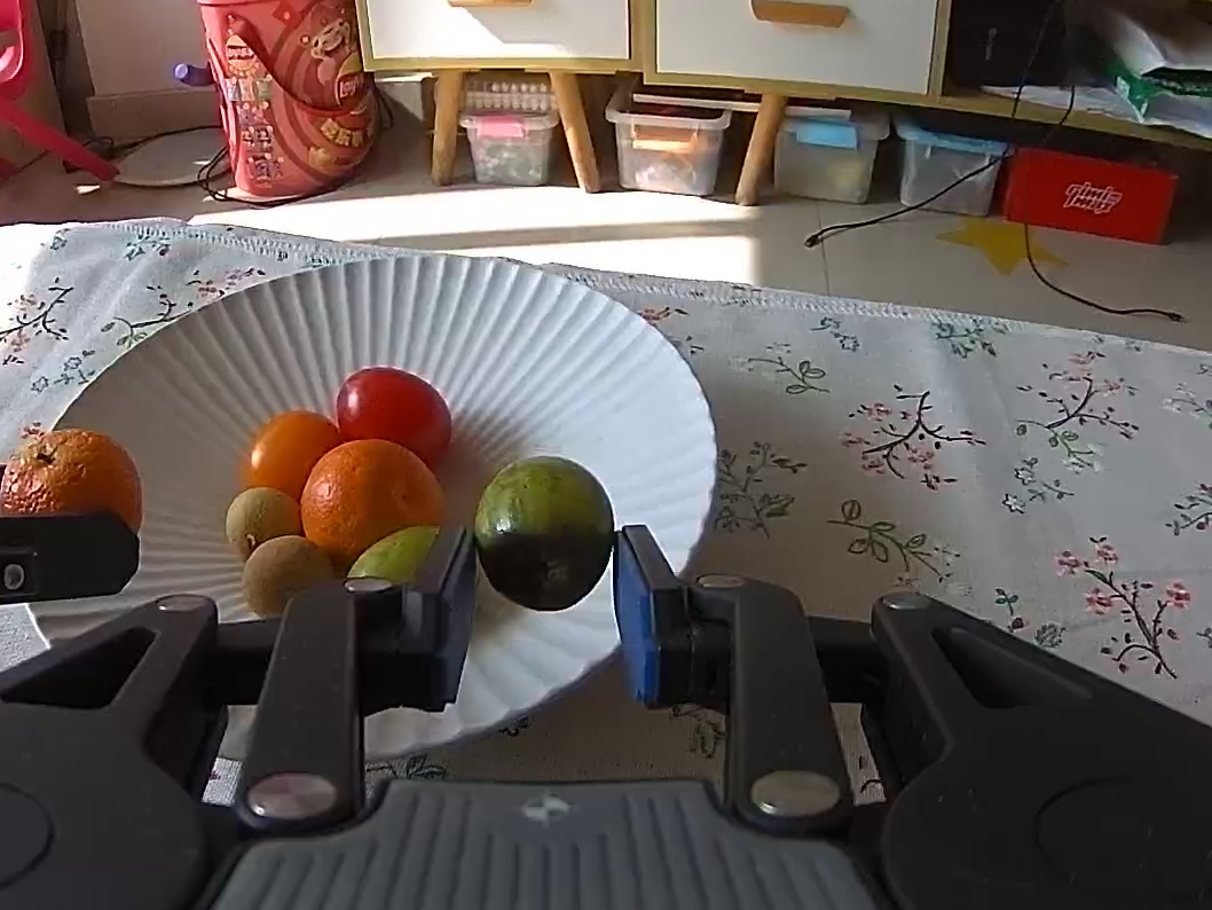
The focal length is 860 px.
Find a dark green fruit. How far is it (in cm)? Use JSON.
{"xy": [545, 512], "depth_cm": 13.5}
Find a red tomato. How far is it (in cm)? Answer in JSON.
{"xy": [392, 403], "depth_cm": 25.5}
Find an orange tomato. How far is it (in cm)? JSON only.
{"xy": [284, 450], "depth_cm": 24.9}
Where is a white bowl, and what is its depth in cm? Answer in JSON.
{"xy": [533, 358], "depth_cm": 28.8}
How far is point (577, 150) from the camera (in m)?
1.16
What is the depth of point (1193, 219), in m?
1.05
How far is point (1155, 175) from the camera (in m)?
0.97
